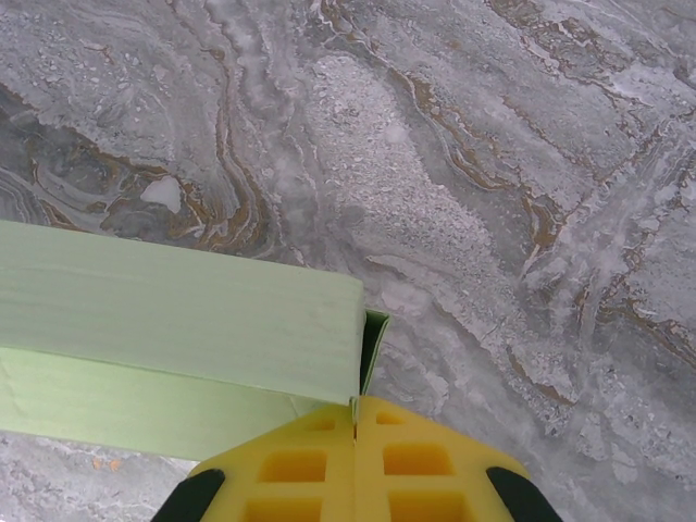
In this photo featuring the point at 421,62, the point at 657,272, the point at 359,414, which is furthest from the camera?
the point at 421,62

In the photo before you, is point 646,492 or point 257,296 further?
point 646,492

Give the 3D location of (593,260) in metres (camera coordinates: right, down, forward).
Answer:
(0.128, -0.001, 0.221)

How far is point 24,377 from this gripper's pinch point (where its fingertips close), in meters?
0.081

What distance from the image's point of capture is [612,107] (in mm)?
251

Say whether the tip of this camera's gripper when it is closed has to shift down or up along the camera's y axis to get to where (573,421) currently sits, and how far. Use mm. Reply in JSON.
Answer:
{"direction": "down", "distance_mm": 40}

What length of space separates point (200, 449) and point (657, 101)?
305mm

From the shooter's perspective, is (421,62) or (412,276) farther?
(421,62)

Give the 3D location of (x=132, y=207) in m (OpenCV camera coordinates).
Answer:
(-0.110, -0.028, 0.215)

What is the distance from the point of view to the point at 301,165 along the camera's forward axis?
0.745 feet

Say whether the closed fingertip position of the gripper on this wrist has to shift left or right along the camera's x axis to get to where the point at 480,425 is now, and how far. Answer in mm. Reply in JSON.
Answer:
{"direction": "right", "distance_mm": 59}

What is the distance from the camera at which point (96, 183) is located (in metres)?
0.217

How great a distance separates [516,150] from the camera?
238 millimetres

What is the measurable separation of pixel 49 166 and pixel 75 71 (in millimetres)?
60

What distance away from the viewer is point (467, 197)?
228 mm

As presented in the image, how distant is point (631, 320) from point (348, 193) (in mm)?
158

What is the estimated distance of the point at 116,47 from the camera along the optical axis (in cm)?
24.2

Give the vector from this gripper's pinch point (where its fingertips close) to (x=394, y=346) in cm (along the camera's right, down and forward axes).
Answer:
(2.0, 0.5, 10.9)

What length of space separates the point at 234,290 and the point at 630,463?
0.204 metres

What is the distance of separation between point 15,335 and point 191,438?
1.94 inches

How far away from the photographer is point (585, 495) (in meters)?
0.188

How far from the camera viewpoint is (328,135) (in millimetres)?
234

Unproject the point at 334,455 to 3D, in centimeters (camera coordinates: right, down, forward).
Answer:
(-0.2, 3.1, 6.9)

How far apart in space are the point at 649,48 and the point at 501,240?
17.2cm

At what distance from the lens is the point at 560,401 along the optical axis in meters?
0.199

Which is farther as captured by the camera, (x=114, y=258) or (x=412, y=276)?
(x=412, y=276)

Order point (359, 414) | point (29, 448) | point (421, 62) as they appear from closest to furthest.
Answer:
point (359, 414) < point (29, 448) < point (421, 62)
